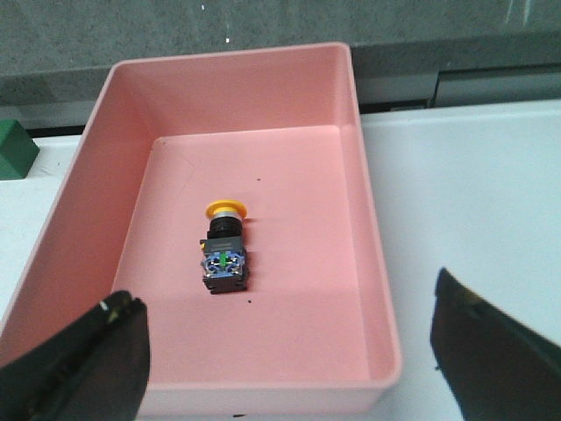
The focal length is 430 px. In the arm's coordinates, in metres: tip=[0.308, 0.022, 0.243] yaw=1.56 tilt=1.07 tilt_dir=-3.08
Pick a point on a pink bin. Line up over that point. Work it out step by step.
Pink bin: at (256, 127)
Going straight down, the gripper lands: below the image
Offset right in the image: about -0.058 m
Offset up in the image: about 0.331 m
Image right, in the arm's axes = (cos(yaw), sin(yaw)) = (cos(1.56), sin(1.56)) = (0.011, 1.000)
Image up, in the arm's axes = (-sin(yaw), cos(yaw)) = (-1.000, 0.011)
Move = offset right * image right + offset up * image up = -0.058 * (0.011, 1.000) + 0.331 * (-1.000, 0.011) = (-0.332, -0.054) m
Target = tip + move = (0.308, 0.022) + (-0.332, -0.054) = (-0.024, -0.032) m
Length of the move = sqrt((-0.332)^2 + (-0.054)^2) = 0.336 m
Lined up before the move (within 0.02 m)? 0.336 >= 0.02, so no
